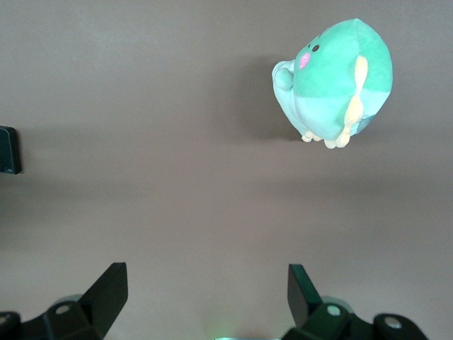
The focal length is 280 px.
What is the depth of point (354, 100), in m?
0.274
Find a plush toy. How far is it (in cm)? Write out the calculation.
Pixel: (330, 91)
Opposite edges: (310, 42), (367, 124)
Apparent size = sqrt((367 - 310)^2 + (124 - 42)^2) = 100 px
Actual size: about 10.8 cm
Distance = focal length * actual size / apparent size = 280 * 10.8 / 100 = 30.2 cm
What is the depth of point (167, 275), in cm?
57.5
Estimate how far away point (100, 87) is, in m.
0.451
